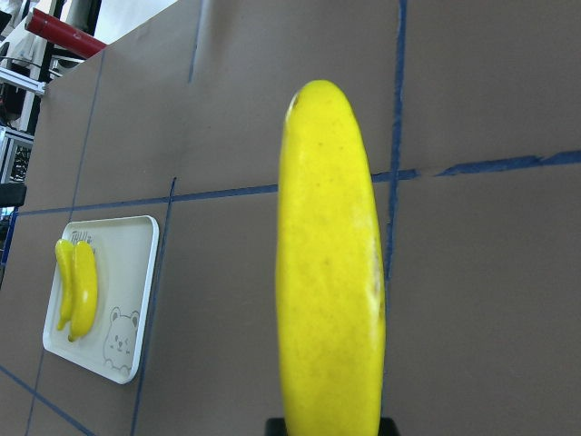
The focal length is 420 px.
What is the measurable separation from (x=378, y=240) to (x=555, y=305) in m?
0.261

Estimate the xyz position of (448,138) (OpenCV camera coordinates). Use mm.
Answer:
(146, -73, 390)

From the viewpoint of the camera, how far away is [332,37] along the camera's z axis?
20.33 inches

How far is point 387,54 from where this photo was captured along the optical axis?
45.7 cm

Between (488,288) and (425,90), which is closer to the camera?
(488,288)

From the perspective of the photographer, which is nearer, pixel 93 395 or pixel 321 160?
pixel 321 160

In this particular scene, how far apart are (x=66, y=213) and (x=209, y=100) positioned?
20.48 inches

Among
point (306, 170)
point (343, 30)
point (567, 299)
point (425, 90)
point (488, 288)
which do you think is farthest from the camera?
point (343, 30)

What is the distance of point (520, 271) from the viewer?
1.077ft

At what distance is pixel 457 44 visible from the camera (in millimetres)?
404

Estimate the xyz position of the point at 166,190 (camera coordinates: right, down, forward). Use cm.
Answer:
(-20.8, -4.4, 69.9)

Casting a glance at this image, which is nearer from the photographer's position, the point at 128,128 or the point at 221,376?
the point at 221,376

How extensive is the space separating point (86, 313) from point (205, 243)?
1.041 ft

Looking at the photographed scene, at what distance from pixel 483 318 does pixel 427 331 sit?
0.162ft

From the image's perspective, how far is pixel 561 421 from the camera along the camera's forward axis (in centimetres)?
29.2

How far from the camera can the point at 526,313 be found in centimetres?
32.0

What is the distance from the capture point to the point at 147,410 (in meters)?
0.609

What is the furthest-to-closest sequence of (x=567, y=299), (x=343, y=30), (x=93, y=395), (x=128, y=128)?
(x=128, y=128)
(x=93, y=395)
(x=343, y=30)
(x=567, y=299)

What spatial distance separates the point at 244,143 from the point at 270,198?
0.353 feet

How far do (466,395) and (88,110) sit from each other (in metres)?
1.004

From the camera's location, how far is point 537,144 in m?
0.339

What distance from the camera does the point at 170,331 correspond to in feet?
2.011

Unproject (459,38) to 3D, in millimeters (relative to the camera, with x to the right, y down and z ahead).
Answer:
(162, -171, 403)
